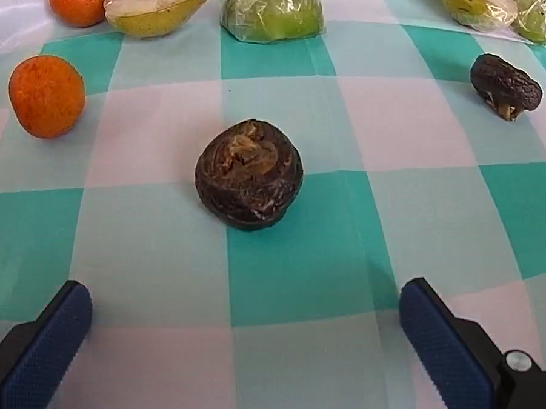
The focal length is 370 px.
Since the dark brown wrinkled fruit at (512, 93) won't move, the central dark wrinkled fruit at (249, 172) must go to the right in the image to meet it.
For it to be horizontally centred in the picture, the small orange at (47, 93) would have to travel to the right.
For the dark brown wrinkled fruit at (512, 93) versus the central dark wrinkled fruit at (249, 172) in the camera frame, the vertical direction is up.
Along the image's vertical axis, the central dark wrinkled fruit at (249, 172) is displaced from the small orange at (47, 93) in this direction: down.
